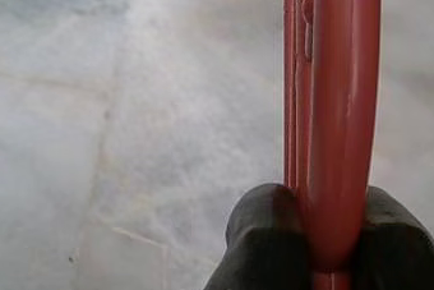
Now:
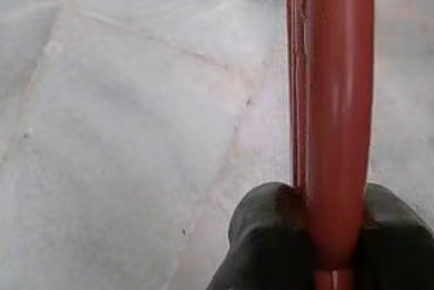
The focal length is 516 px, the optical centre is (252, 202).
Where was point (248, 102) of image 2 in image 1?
[106, 116]
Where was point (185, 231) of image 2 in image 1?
[72, 258]
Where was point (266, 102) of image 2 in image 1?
[124, 112]
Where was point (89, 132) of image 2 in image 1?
out of view
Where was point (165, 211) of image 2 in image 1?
[47, 242]
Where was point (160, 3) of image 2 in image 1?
out of view
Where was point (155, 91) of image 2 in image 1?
[10, 126]
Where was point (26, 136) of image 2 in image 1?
out of view
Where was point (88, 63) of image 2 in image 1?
out of view
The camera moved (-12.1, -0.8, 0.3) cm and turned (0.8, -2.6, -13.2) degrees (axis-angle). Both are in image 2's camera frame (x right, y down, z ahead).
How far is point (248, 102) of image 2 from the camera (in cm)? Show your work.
Same point in image 1: (106, 116)
Lens distortion: small
Corrected for the turn = (106, 116) rotated by (-0.8, 2.6, 13.2) degrees = (153, 96)
Disparity in x = 153 - 248 = -95 px
Pixels from centre = 153 - 252 = -99 px
Depth = (focal length * move right - pixels from centre * move ahead) / disparity = (516 * (-12.1) - (-99) * 0.3) / (-95) = (-6243.6 - (-29.7)) / (-95) = -6213.9 / (-95) = 65.4 cm
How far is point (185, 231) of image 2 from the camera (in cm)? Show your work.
Same point in image 1: (72, 258)
Lens distortion: small
Corrected for the turn = (72, 258) rotated by (-0.8, 2.6, 13.2) degrees = (89, 225)
Disparity in x = 89 - 185 = -96 px
Pixels from centre = 89 - 252 = -163 px
Depth = (focal length * move right - pixels from centre * move ahead) / disparity = (516 * (-12.1) - (-163) * 0.3) / (-96) = (-6243.6 - (-48.9)) / (-96) = -6194.7 / (-96) = 64.5 cm
